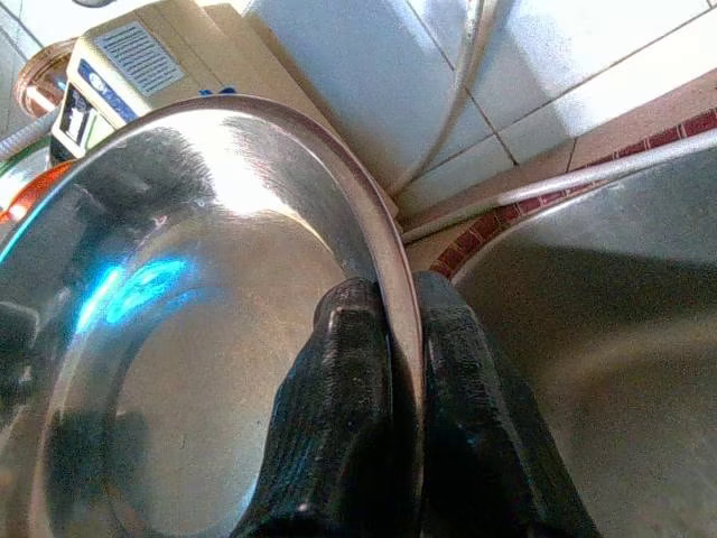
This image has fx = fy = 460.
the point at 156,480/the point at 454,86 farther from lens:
the point at 454,86
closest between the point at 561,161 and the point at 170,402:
the point at 170,402
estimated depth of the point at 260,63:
406mm
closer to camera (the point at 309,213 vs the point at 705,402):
the point at 309,213
